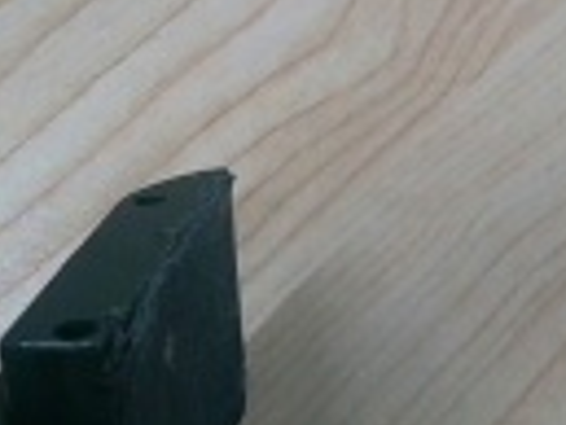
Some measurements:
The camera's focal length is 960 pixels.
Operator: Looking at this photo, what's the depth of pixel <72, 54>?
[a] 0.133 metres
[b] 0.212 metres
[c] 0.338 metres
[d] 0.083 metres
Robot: [a] 0.133 metres
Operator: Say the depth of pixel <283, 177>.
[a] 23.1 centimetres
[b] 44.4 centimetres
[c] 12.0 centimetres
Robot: [c] 12.0 centimetres
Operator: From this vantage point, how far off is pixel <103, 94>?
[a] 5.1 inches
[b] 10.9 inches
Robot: [a] 5.1 inches
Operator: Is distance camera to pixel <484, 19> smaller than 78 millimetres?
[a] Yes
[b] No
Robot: [b] No
